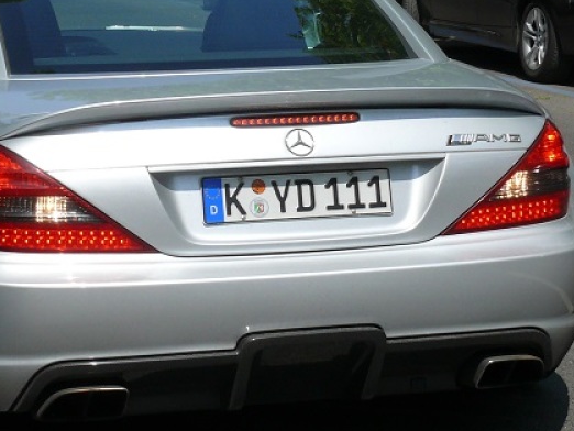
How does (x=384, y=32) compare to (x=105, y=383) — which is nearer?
(x=105, y=383)

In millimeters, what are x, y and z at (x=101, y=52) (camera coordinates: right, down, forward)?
(-499, -440, 5266)

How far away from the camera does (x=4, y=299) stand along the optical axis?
462 cm

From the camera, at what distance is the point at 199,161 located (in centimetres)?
468

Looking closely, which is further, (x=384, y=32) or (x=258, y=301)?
(x=384, y=32)

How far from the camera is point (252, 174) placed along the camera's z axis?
4.74m

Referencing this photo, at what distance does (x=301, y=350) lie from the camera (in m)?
4.76

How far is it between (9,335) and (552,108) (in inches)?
359

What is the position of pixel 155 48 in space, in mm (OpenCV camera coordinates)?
(-357, -454, 5324)

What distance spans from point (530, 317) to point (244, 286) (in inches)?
31.9

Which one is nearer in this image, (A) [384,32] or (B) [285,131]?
(B) [285,131]

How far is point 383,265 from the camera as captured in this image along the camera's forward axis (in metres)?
4.82

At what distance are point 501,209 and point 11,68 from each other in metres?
1.33

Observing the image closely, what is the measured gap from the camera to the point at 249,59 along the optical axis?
208 inches

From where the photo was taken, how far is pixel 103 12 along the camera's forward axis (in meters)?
5.44

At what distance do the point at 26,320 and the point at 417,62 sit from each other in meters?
1.42

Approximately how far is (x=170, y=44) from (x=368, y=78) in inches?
24.4

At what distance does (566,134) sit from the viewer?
12.1 m

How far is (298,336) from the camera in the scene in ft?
15.5

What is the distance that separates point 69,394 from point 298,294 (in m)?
0.60

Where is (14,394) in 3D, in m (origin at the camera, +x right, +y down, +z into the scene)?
(-0.66, 0.43, 4.72)
